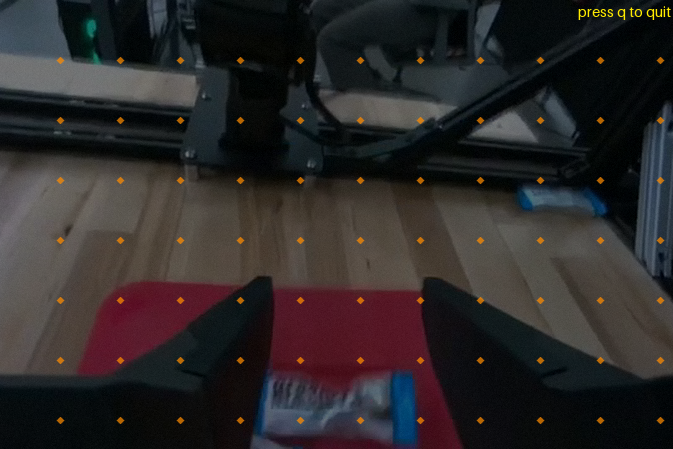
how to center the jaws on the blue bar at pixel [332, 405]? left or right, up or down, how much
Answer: 0.1 in left, 4.1 in down
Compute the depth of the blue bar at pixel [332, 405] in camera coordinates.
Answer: 8.3 in
